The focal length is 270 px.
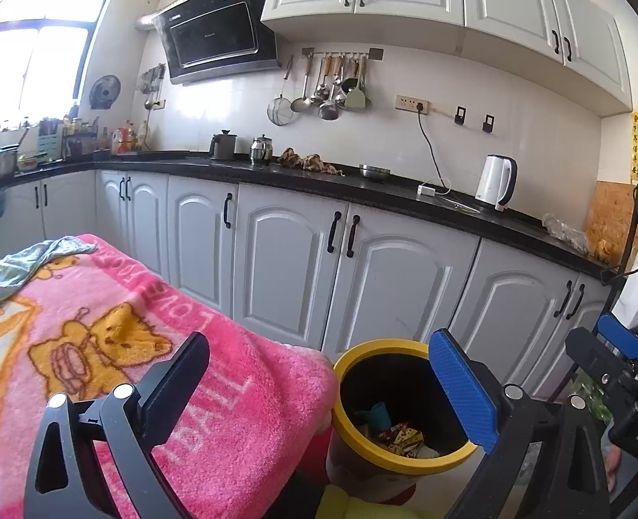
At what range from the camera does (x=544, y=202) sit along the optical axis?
3.147 feet

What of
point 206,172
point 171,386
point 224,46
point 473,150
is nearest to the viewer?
point 171,386

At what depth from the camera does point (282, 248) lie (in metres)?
0.892

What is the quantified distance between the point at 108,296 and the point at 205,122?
4.989 feet

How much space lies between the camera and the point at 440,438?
0.395m

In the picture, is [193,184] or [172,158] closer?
[193,184]

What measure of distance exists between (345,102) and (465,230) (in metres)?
0.844

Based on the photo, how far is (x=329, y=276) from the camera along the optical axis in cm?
86.1

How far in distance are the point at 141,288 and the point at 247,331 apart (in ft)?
0.678

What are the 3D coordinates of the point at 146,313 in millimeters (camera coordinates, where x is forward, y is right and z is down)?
(353, -269, 84)

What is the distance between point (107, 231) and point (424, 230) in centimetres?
176.5

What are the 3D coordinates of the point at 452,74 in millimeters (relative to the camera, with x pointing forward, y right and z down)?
(953, 642, -889)

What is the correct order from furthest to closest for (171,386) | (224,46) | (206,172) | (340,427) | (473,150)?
(224,46) > (473,150) > (206,172) > (340,427) > (171,386)

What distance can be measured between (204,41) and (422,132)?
1.382m

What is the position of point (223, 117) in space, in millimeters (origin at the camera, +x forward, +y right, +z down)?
(1431, -587, -880)

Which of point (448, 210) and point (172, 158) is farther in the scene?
point (172, 158)

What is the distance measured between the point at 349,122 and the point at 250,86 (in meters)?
0.652

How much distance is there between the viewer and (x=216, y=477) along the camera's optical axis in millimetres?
163

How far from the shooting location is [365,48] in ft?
3.461

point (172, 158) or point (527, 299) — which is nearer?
point (527, 299)

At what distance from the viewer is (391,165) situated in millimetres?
1200

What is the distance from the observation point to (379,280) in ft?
2.637

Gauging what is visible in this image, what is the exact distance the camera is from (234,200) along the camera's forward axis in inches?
35.64
